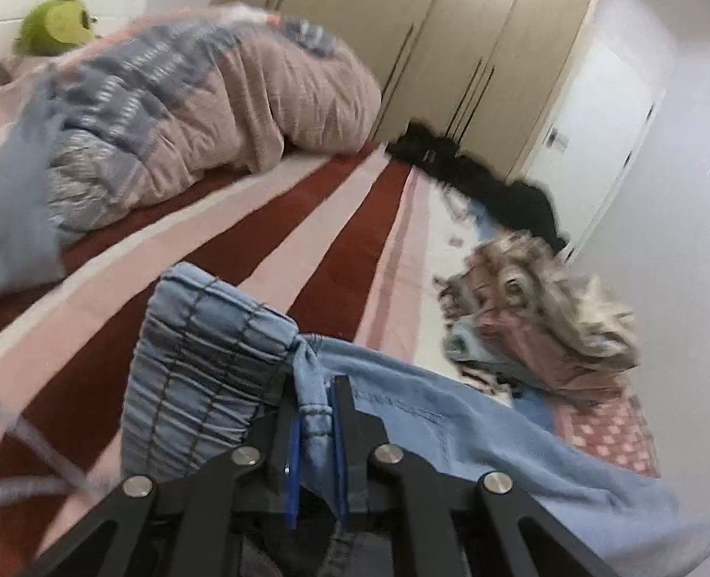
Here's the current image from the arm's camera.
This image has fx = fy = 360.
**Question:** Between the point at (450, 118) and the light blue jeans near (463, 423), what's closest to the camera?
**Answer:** light blue jeans near (463, 423)

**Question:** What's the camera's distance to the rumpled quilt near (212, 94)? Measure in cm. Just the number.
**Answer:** 44.3

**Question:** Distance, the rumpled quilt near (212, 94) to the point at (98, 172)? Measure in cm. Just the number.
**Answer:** 22.5

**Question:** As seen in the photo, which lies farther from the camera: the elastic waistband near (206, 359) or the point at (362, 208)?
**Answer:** point at (362, 208)

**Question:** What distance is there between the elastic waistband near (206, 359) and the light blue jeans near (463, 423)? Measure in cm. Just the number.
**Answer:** 26.8

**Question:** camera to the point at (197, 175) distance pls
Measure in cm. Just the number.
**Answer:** 51.9

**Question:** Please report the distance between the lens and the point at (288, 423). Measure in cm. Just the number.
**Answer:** 8.8

